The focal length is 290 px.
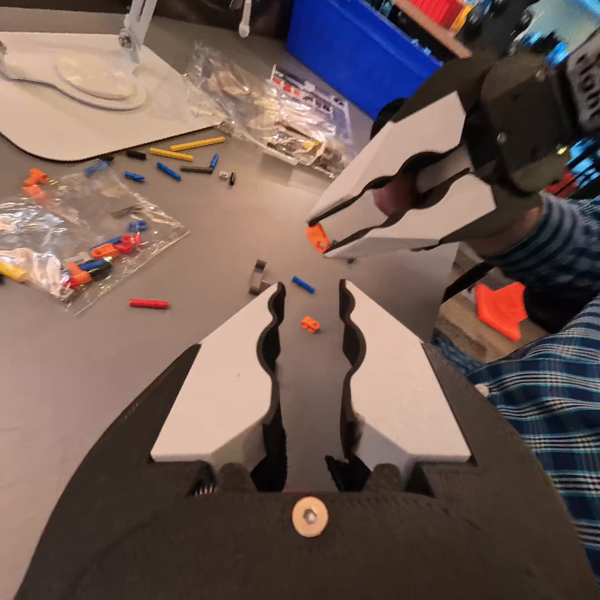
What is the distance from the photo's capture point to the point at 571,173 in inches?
136.61

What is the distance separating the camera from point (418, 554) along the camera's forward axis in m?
0.042

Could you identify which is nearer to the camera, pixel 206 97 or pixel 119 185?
pixel 119 185

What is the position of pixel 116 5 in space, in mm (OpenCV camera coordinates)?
(-248, -400, 431)

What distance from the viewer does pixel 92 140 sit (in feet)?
0.903

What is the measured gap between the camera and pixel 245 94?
41.6 centimetres

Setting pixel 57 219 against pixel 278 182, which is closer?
pixel 57 219

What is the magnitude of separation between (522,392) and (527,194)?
0.398 ft

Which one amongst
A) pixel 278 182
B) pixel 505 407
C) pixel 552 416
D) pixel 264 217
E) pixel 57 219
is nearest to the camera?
pixel 552 416

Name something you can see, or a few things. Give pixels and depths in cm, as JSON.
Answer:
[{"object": "orange connector", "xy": [317, 236], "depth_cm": 15.7}, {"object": "blue pin", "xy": [303, 283], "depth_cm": 27.7}, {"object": "red axle", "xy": [148, 303], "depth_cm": 20.9}]

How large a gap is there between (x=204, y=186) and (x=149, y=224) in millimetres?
80

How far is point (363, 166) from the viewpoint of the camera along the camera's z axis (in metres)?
0.151

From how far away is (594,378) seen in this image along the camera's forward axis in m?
0.160

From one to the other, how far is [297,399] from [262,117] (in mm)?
369

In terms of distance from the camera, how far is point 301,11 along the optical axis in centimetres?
55.0

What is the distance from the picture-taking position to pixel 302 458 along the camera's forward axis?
19.4cm

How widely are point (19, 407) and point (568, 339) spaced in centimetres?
34.0

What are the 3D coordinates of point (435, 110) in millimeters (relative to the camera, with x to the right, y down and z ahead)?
(71, -99, 155)
